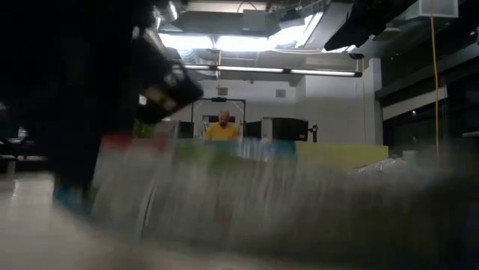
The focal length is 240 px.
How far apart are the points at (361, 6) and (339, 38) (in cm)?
5.4
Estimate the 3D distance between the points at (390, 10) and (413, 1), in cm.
3.5
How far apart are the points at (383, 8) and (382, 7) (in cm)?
1.2
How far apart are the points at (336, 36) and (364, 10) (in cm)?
5.3
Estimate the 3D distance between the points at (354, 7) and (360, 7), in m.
0.01
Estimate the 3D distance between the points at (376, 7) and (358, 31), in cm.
3.9
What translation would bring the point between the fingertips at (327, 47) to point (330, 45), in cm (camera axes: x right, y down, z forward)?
0.2, -0.1, -0.9
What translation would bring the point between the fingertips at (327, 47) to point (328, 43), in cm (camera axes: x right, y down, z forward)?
-0.1, -0.5, -0.9
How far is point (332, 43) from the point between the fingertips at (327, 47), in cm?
1.2
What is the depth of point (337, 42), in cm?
42.1
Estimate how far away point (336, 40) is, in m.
0.42
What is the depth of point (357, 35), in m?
0.41
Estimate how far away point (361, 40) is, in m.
0.44
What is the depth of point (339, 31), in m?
0.42
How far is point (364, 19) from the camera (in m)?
0.40
